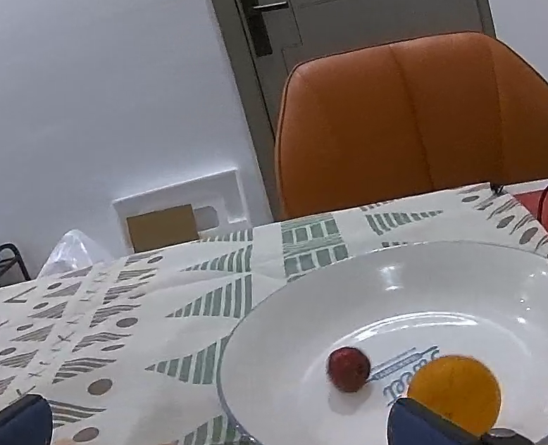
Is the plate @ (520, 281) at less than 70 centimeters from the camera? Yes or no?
Yes

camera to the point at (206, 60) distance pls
About 165.5 centimeters

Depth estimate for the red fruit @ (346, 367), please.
About 26.8 centimeters

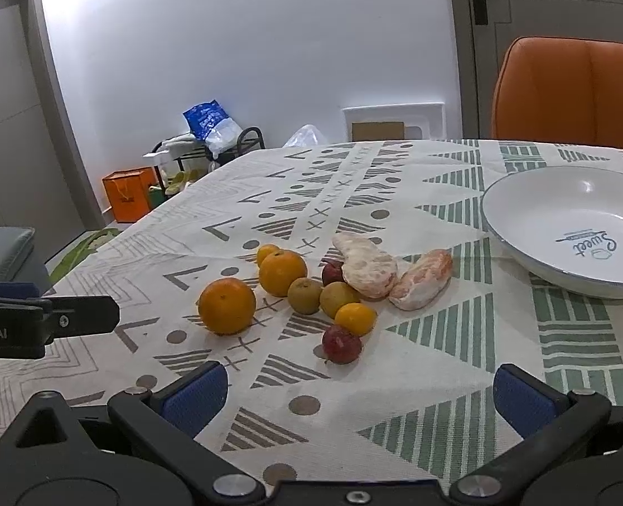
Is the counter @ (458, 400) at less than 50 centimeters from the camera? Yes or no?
Yes

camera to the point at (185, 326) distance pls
About 32.4 centimeters

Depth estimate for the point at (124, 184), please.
About 245.2 centimeters

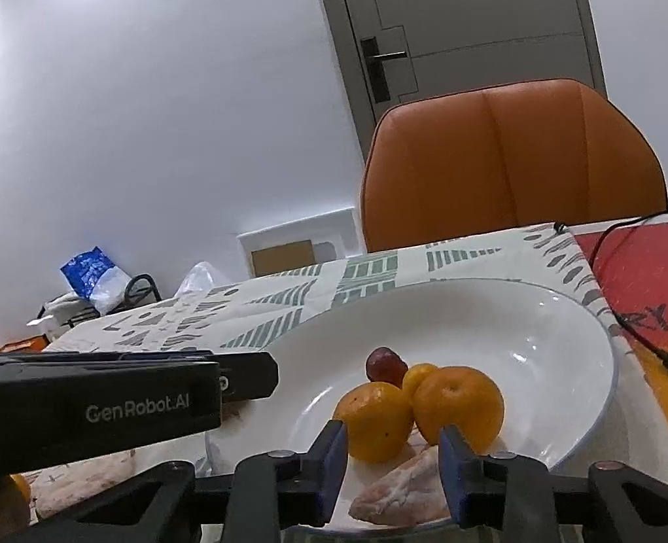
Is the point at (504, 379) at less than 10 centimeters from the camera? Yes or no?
No

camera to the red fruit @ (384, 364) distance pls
About 27.0 centimeters

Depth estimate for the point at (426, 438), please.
About 20.7 centimeters

